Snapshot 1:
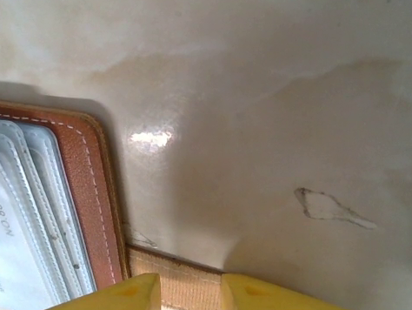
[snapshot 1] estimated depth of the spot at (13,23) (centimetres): 7.2
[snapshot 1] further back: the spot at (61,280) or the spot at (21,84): spot at (61,280)
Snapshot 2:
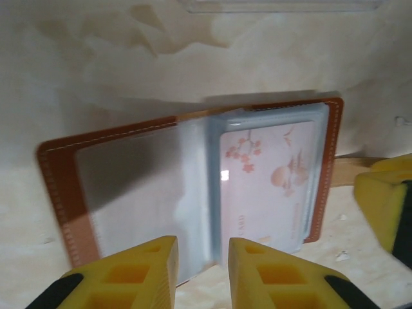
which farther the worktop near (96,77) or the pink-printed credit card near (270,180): pink-printed credit card
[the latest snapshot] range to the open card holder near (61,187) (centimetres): 11.9
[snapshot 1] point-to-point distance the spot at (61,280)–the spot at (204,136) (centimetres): 6.7
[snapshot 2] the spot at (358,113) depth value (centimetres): 15.8
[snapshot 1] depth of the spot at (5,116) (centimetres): 8.2
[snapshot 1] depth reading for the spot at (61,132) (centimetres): 7.7
